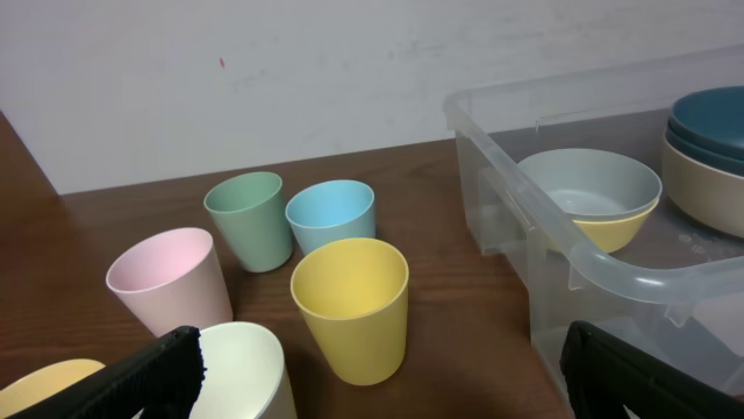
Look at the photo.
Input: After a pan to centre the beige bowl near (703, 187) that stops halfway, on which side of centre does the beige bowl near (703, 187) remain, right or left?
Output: right
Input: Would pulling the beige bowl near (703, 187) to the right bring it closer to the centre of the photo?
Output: no
